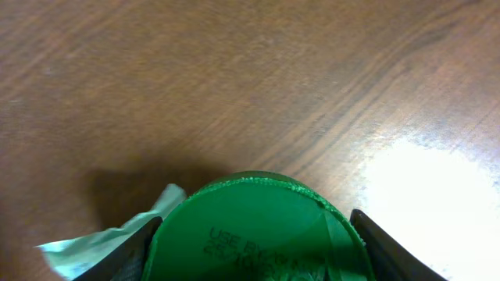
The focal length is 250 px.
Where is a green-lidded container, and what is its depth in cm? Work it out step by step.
Position in the image: (255, 229)
Edges: (160, 225), (351, 225)
Apparent size = 351 - 160 = 191 px
Real size: about 5.7 cm
Distance from the camera = focal length * real size / apparent size = 250 * 5.7 / 191 = 7.5 cm
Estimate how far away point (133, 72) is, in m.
0.179
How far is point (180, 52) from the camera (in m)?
0.184
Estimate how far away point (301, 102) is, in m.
0.193
